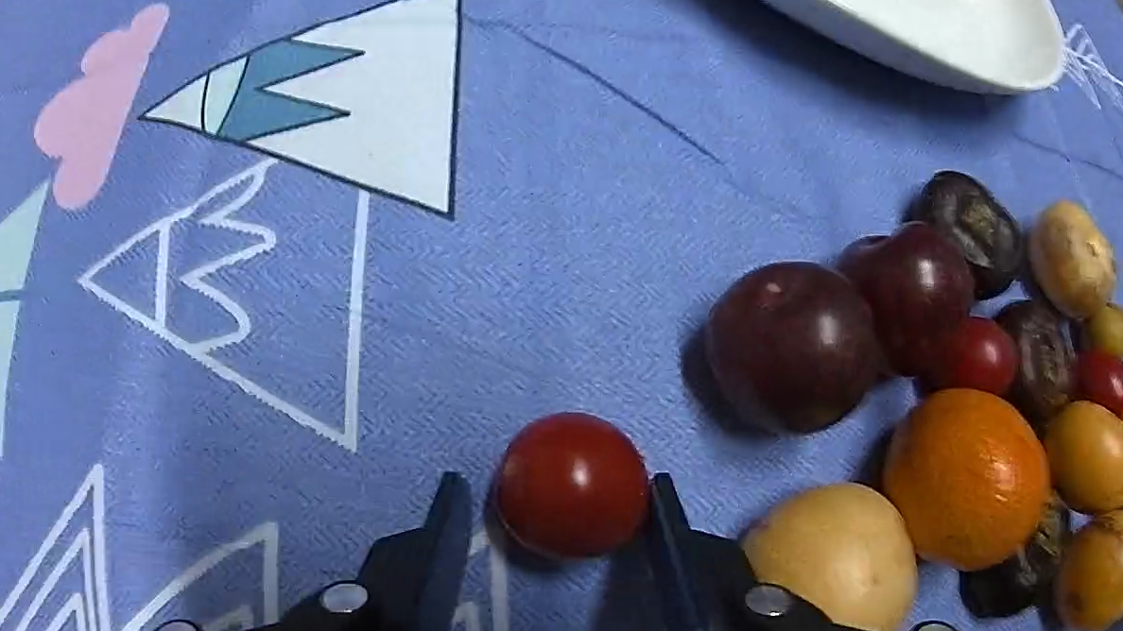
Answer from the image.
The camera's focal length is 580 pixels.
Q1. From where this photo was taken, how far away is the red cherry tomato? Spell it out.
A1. ten centimetres

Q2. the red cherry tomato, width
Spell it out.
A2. three centimetres

